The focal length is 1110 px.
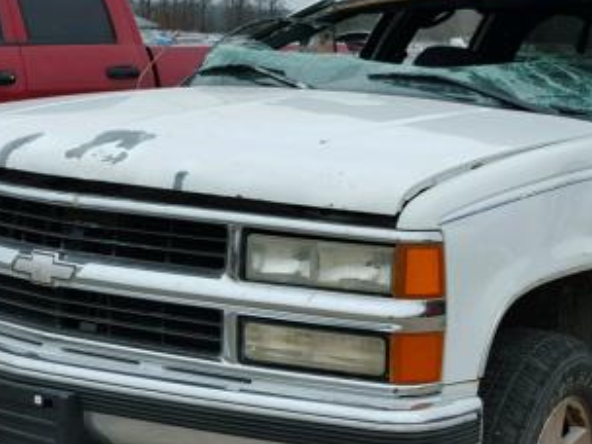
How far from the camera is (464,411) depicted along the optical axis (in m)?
2.38

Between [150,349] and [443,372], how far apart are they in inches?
26.7

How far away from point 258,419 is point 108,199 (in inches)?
24.8

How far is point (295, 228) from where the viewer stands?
2376 mm

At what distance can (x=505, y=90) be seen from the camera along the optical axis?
138 inches

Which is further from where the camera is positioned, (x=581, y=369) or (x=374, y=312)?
(x=581, y=369)

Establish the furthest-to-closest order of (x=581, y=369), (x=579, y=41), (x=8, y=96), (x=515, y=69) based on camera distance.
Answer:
(x=8, y=96), (x=579, y=41), (x=515, y=69), (x=581, y=369)

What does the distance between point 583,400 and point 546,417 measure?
27cm

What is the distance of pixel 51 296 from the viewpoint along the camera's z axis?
107 inches

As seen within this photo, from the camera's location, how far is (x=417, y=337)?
2321 mm

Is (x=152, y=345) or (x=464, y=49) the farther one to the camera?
(x=464, y=49)

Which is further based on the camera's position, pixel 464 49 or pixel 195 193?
pixel 464 49

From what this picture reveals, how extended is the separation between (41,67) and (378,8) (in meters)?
2.09

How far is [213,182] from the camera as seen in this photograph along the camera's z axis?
97.0 inches

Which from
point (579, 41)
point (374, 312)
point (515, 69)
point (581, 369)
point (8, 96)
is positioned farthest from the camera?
point (8, 96)

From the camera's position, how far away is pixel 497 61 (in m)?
4.68

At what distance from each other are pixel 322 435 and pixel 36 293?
86 cm

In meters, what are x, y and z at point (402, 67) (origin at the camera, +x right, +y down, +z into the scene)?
(0.37, -0.54, 3.87)

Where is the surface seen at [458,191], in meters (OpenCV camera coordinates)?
(0.35, -0.07, 2.39)

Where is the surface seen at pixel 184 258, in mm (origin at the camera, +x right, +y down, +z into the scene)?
(-253, 82, 2543)

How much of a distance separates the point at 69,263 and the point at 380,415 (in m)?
0.84

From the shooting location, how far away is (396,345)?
2.32 metres

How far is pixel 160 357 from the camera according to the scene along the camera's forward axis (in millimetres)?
2543
